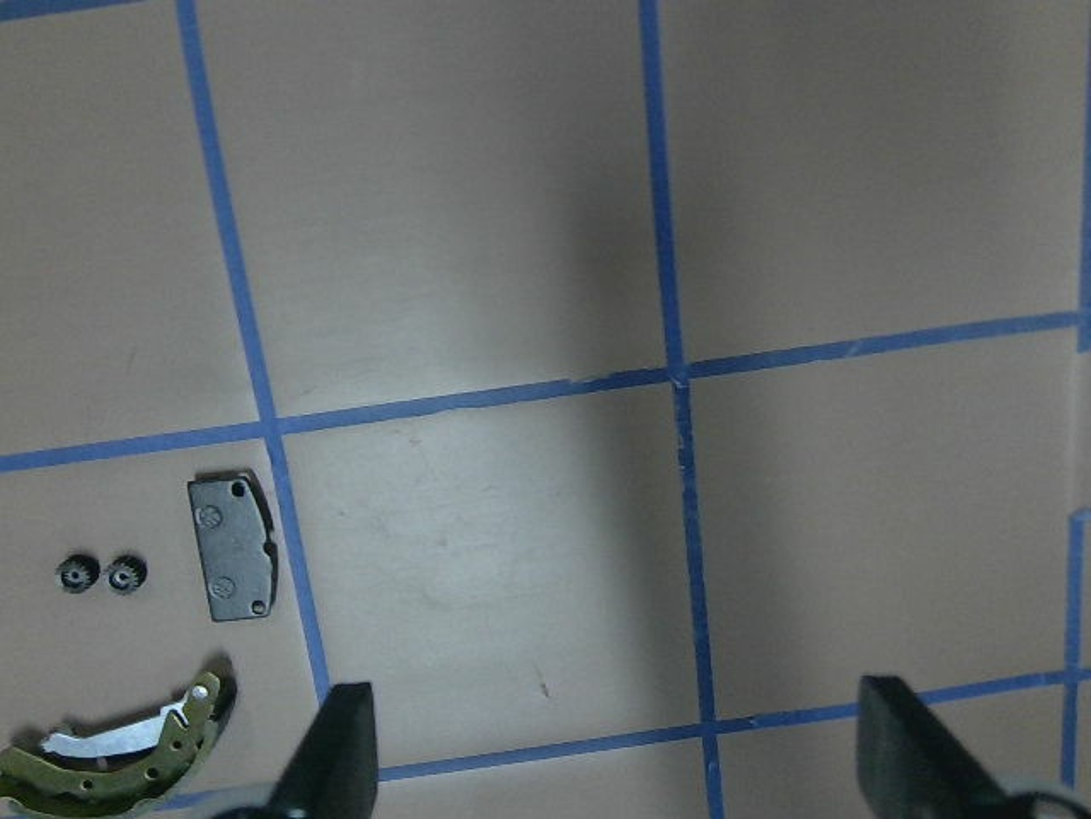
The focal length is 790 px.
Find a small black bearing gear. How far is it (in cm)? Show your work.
Pixel: (77, 572)
Edge pixels: (62, 588), (92, 558)
Apparent size = sqrt((92 - 62)**2 + (588 - 558)**2) = 42 px
Actual size ~ 2.5 cm
Depth = focal length * actual size / apparent size = 790 * 2.5 / 42 = 47.0 cm
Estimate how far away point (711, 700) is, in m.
0.512
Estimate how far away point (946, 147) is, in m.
0.441
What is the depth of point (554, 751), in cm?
51.6
